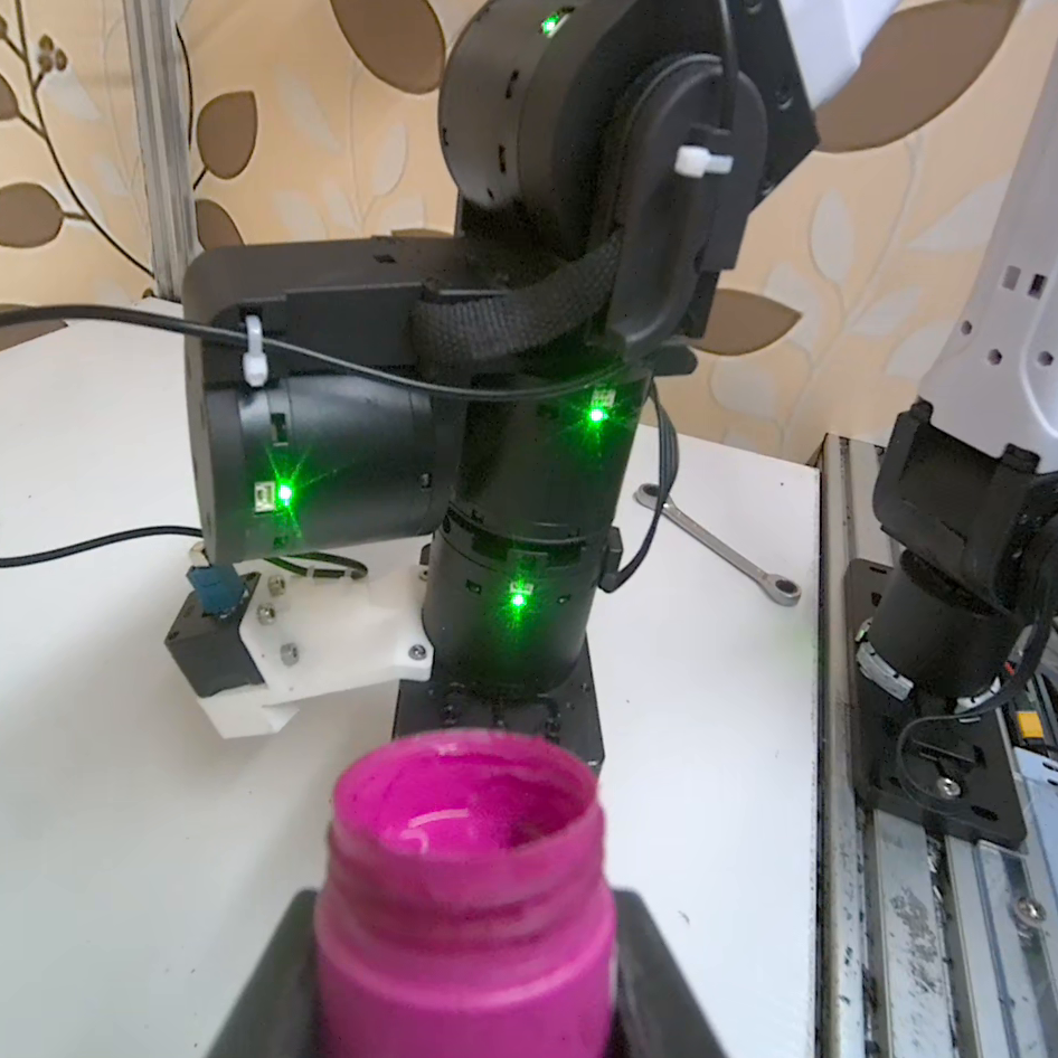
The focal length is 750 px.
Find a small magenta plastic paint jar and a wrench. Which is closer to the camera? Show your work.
Small magenta plastic paint jar: pixel (466, 896), depth ≈ 6.5 cm
Wrench: pixel (780, 588), depth ≈ 47.6 cm
Depths: 6.5 < 47.6
Answer: small magenta plastic paint jar
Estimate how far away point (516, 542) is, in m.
0.225
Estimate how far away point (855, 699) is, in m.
0.390
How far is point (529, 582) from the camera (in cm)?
23.3
